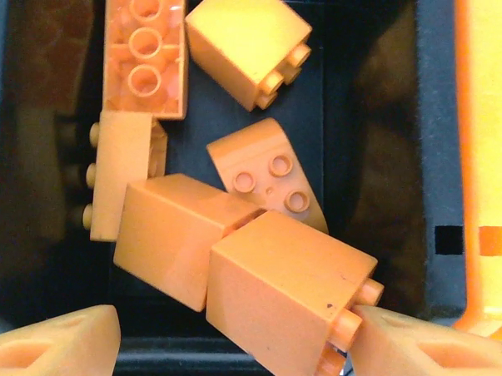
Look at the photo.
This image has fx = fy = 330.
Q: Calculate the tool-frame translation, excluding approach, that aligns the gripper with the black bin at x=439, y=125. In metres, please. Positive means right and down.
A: [0.051, -0.054]
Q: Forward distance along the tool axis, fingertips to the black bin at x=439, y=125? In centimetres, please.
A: 1.2
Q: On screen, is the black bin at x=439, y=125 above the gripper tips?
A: yes
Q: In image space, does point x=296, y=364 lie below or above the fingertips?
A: below
